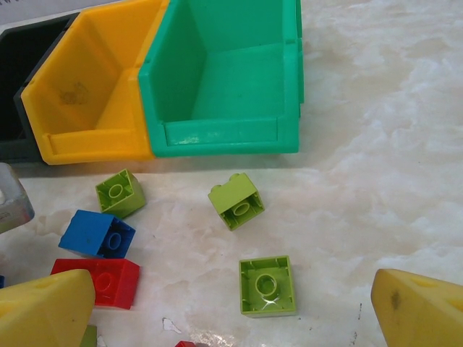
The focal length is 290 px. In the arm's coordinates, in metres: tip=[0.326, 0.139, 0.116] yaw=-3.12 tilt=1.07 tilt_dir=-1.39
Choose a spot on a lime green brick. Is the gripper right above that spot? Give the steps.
Lime green brick: at (266, 285)
Where the gripper would land: (279, 324)
Error right in the picture ≈ -0.005 m
Error up in the picture ≈ 0.021 m
Picture right, in the arm's axes = (cos(yaw), sin(yaw)) = (cos(-3.12), sin(-3.12)) = (-1.000, -0.022)
Picture up, in the arm's axes = (-sin(yaw), cos(yaw)) = (0.022, -1.000)
Move = error right * picture right + error up * picture up = -0.005 * (-1.000, -0.022) + 0.021 * (0.022, -1.000) = (0.005, -0.021) m
Target = tip + move = (0.326, 0.139) + (0.005, -0.021) = (0.331, 0.118) m
Length of the move = sqrt(0.005^2 + (-0.021)^2) = 0.022 m
Lined up (within 0.02 m)? 0.022 >= 0.02, so no
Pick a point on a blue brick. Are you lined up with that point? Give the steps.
Blue brick: at (96, 234)
Where the gripper would land: (279, 324)
Error right in the picture ≈ -0.127 m
Error up in the picture ≈ 0.062 m
Picture right, in the arm's axes = (cos(yaw), sin(yaw)) = (cos(-3.12), sin(-3.12)) = (-1.000, -0.022)
Picture up, in the arm's axes = (-sin(yaw), cos(yaw)) = (0.022, -1.000)
Move = error right * picture right + error up * picture up = -0.127 * (-1.000, -0.022) + 0.062 * (0.022, -1.000) = (0.128, -0.059) m
Target = tip + move = (0.326, 0.139) + (0.128, -0.059) = (0.454, 0.080) m
Length of the move = sqrt(0.128^2 + (-0.059)^2) = 0.141 m
Lined up (within 0.02 m)? 0.141 >= 0.02, so no
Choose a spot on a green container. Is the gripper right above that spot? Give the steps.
Green container: at (223, 79)
Where the gripper would land: (279, 324)
Error right in the picture ≈ -0.036 m
Error up in the picture ≈ 0.241 m
Picture right, in the arm's axes = (cos(yaw), sin(yaw)) = (cos(-3.12), sin(-3.12)) = (-1.000, -0.022)
Picture up, in the arm's axes = (-sin(yaw), cos(yaw)) = (0.022, -1.000)
Move = error right * picture right + error up * picture up = -0.036 * (-1.000, -0.022) + 0.241 * (0.022, -1.000) = (0.041, -0.240) m
Target = tip + move = (0.326, 0.139) + (0.041, -0.240) = (0.367, -0.101) m
Length of the move = sqrt(0.041^2 + (-0.240)^2) = 0.243 m
Lined up (within 0.02 m)? 0.243 >= 0.02, so no
